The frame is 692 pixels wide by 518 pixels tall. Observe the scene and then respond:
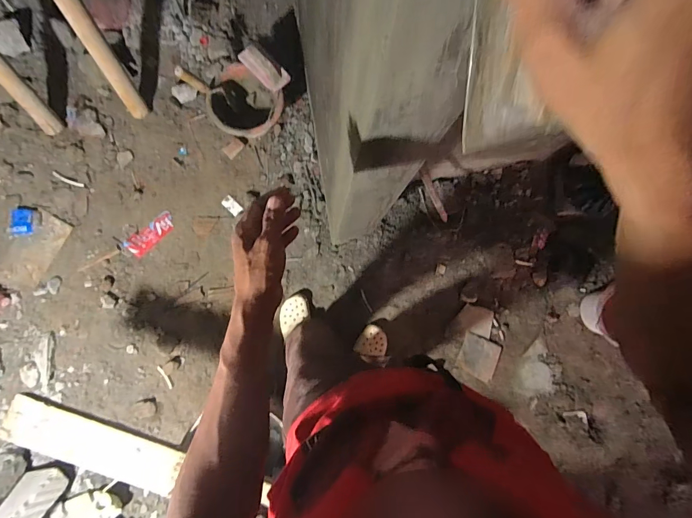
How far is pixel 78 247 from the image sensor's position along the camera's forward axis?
1.255 metres

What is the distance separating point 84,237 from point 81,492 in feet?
2.643

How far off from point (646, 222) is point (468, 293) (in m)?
1.238

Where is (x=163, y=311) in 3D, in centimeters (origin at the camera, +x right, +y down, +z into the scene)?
(-63.0, 18.0, 126.8)

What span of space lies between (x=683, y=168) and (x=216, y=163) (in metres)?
1.379

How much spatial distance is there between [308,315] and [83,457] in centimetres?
69.9

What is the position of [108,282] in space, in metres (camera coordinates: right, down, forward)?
(-0.808, 0.080, 1.250)

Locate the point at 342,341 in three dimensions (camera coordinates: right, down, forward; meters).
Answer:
(-0.014, 0.296, 1.323)

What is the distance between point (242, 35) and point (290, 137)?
16.77 inches

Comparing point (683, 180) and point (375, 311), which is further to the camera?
point (375, 311)

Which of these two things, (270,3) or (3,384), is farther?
(270,3)

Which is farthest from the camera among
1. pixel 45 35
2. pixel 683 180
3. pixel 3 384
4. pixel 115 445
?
pixel 45 35

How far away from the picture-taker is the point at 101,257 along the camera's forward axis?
1257 mm

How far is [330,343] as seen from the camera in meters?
1.314

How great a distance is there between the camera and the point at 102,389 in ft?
3.946

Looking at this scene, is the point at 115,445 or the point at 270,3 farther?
the point at 270,3

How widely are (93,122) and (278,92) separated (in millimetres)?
672

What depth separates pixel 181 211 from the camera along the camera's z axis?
1325mm

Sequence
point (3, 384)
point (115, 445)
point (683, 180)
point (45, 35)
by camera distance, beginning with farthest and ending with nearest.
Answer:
1. point (45, 35)
2. point (3, 384)
3. point (115, 445)
4. point (683, 180)

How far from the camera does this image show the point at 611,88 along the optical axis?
144mm

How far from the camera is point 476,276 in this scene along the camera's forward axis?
1377 millimetres

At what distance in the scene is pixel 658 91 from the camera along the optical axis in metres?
0.138

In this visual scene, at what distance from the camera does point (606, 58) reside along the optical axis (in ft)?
0.460
